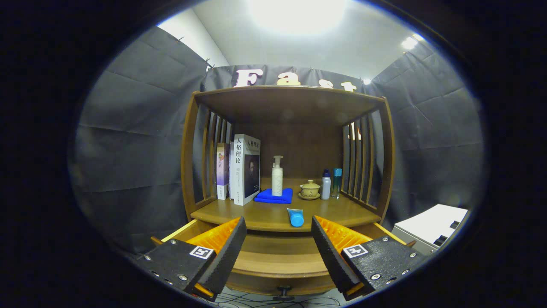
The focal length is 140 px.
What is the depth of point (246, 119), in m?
0.574
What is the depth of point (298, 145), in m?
0.652
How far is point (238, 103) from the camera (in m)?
0.402
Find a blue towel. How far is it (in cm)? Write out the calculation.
Pixel: (265, 197)
Opposite edges: (256, 195), (292, 195)
Apparent span = 292 − 256 = 36 px
Actual span ≈ 13.9 cm
Depth = focal length × actual span / apparent span = 140 × 13.9 / 36 = 54.1 cm
